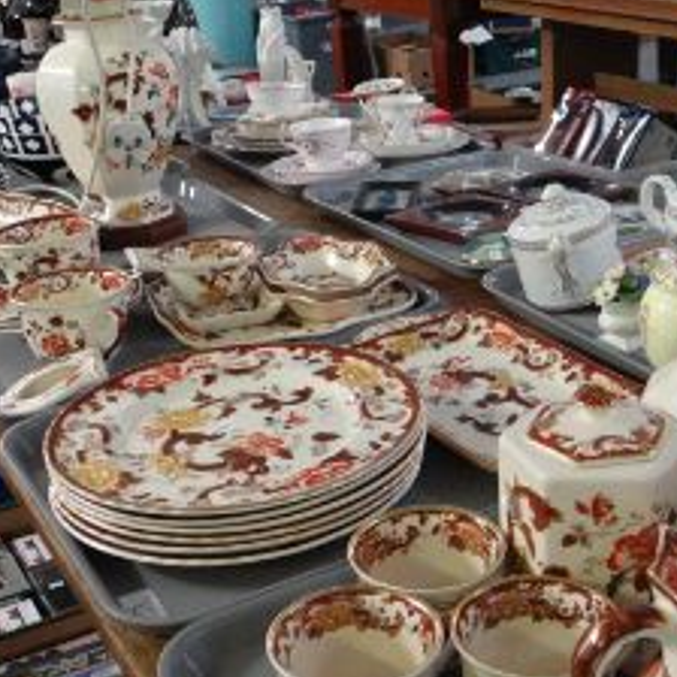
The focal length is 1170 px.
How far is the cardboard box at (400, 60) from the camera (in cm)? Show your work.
Endpoints: (422, 35), (423, 92)
Physical span ≈ 22.4 cm
Span in the image = sqrt((423 - 422)^2 + (92 - 35)^2) = 57 px
Depth = focal length * physical span / span in the image = 1170 * 22.4 / 57 = 459.8 cm
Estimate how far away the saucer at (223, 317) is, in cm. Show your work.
Endpoints: (151, 308), (283, 311)
Physical span ≈ 15.9 cm
Span in the image = sqrt((283 - 151)^2 + (311 - 308)^2) = 132 px
Depth = focal length * physical span / span in the image = 1170 * 15.9 / 132 = 140.9 cm
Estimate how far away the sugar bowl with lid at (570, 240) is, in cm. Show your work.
Endpoints: (561, 184), (561, 311)
Physical span ≈ 14.9 cm
Span in the image = 311 - 184 = 127 px
Depth = focal length * physical span / span in the image = 1170 * 14.9 / 127 = 137.3 cm
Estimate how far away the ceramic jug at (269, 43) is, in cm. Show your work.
Endpoints: (271, 6), (271, 81)
Physical span ≈ 15.4 cm
Span in the image = 81 - 6 = 75 px
Depth = focal length * physical span / span in the image = 1170 * 15.4 / 75 = 240.2 cm
